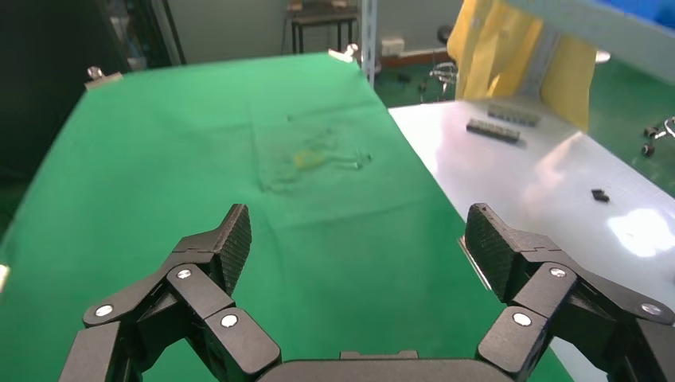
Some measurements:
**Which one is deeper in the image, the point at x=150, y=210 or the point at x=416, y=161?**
The point at x=416, y=161

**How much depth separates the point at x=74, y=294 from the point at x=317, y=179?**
0.141 m

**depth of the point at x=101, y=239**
0.447 m

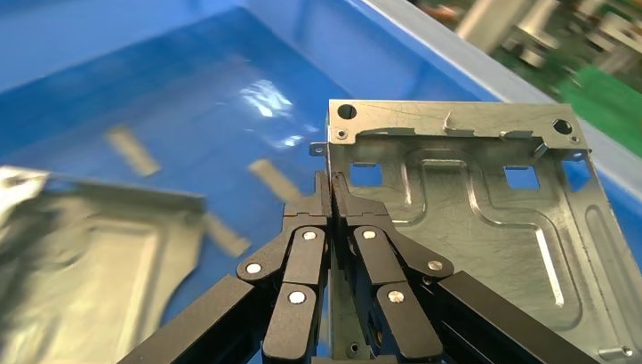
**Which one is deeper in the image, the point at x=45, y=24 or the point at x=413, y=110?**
The point at x=45, y=24

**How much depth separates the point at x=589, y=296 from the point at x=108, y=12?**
0.117 m

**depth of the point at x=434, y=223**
0.168 m

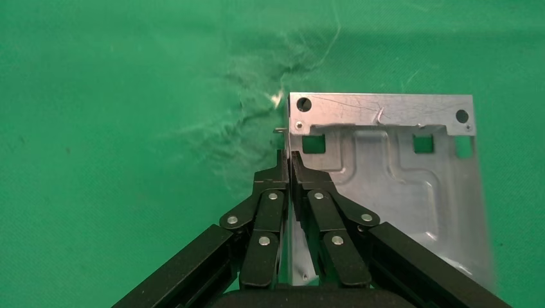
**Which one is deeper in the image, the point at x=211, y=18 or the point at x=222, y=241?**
The point at x=211, y=18

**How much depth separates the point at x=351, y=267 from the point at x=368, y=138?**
0.089 m

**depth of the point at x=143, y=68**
0.182 m

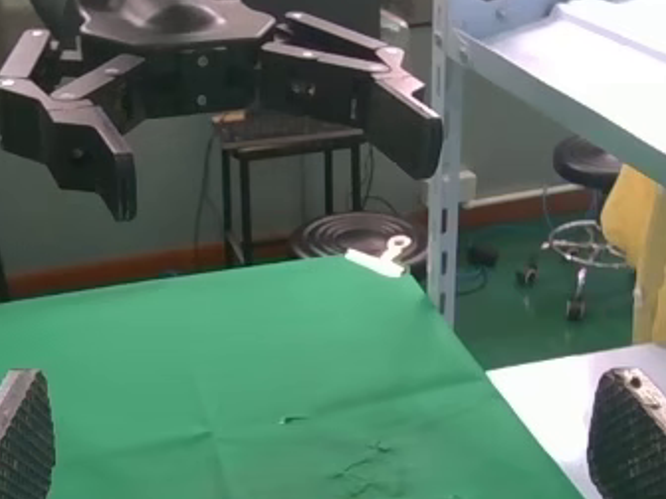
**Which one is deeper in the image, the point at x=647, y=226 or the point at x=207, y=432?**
The point at x=647, y=226

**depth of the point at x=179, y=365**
0.803 m

